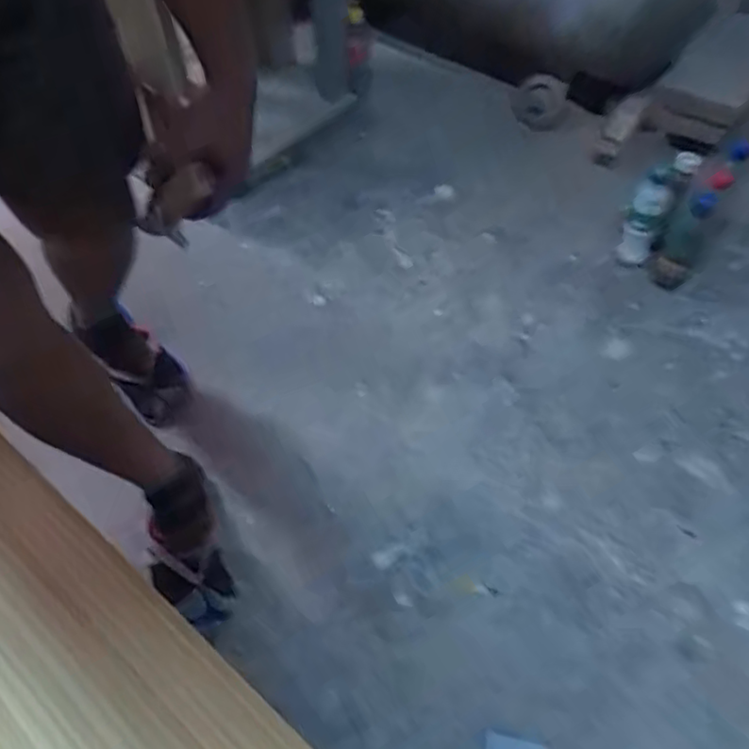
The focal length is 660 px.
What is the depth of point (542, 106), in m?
1.458
